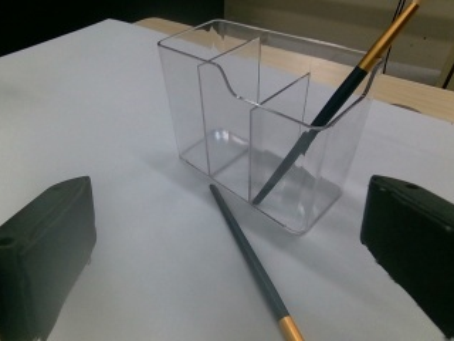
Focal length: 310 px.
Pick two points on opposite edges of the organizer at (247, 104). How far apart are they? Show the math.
True size ~ 11.1 cm
Opposite edges: (234, 192), (274, 33)
Size in the image = sqrt((274 - 234)**2 + (192 - 33)**2) = 164 px
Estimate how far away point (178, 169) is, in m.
0.26
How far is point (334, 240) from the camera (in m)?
0.20
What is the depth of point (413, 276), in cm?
7.5
